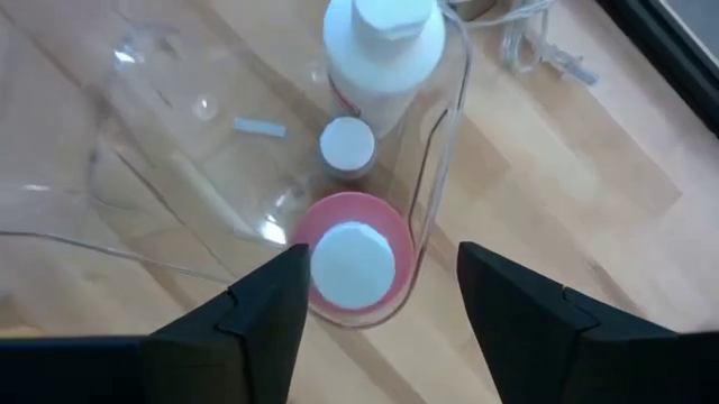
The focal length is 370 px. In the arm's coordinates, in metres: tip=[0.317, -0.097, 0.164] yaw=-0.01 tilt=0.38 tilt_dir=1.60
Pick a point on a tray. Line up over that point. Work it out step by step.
Tray: pixel (134, 134)
Spot straight below the gripper: (391, 258)
Gap right in the image: about -0.184 m
Gap up in the image: about 0.072 m
Image right, in the arm's axes = (cos(yaw), sin(yaw)) = (cos(-0.01), sin(-0.01)) = (1.000, -0.010)
Image up, in the arm's axes = (-sin(yaw), cos(yaw)) = (0.010, 1.000)
Move = gap right * image right + gap up * image up = -0.184 * (1.000, -0.010) + 0.072 * (0.010, 1.000) = (-0.183, 0.074) m
New position = tip + move = (0.317, -0.097) + (-0.183, 0.074) = (0.134, -0.023) m
Length of the move = sqrt((-0.183)^2 + 0.074^2) = 0.197 m
Lined up to begin with (within 0.02 m)? 0.197 >= 0.02, so no
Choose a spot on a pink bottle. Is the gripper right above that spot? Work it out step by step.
Pink bottle: pixel (351, 260)
Spot straight below the gripper: (391, 258)
Gap right in the image: about -0.012 m
Gap up in the image: about 0.000 m
Image right, in the arm's axes = (cos(yaw), sin(yaw)) = (cos(-0.01), sin(-0.01)) = (1.000, -0.010)
Image up, in the arm's axes = (-sin(yaw), cos(yaw)) = (0.010, 1.000)
Move = gap right * image right + gap up * image up = -0.012 * (1.000, -0.010) + 0.000 * (0.010, 1.000) = (-0.012, 0.000) m
New position = tip + move = (0.317, -0.097) + (-0.012, 0.000) = (0.305, -0.097) m
Length of the move = sqrt((-0.012)^2 + 0.000^2) = 0.012 m
Lined up (within 0.02 m)? 0.012 < 0.02, so yes
